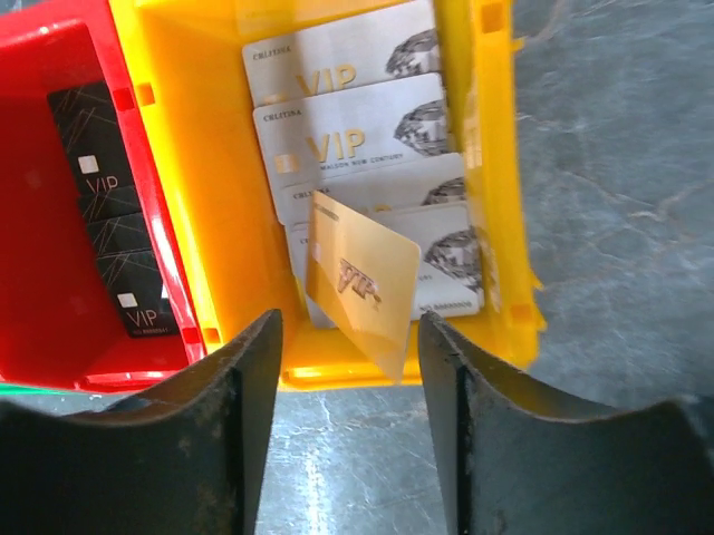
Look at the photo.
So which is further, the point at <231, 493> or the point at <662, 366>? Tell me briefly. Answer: My answer is the point at <662, 366>.
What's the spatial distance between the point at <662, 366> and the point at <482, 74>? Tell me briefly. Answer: 18.1 cm
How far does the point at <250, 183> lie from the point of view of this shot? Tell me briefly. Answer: Maybe 19.6 cm.
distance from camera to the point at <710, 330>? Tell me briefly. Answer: 20.5 cm.
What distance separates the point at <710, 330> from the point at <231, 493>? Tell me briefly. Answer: Roughly 22.7 cm in a straight line.
